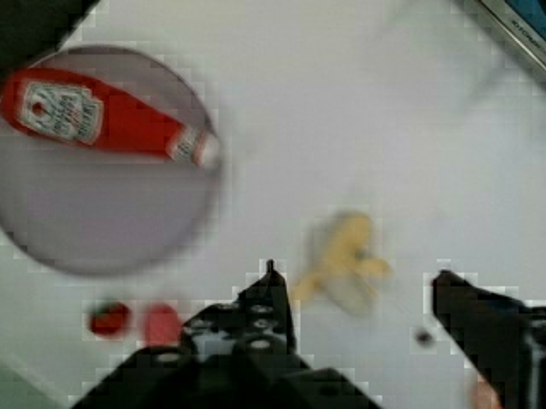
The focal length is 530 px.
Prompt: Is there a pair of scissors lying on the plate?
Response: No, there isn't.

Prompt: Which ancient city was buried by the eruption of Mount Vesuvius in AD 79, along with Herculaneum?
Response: Pompeii

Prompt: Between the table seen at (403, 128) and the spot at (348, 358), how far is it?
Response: 254 millimeters

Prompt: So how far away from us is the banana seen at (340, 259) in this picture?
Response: 567 millimeters

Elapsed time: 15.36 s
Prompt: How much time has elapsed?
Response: The elapsed time is 15.36 s.

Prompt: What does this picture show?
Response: A black robot gripper is above a pale table with a red ketchup bottle on a round plate, a yellow peeled-banana-shaped item and some small red objects.

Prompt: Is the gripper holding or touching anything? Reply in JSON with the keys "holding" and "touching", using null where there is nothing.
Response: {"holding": null, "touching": null}

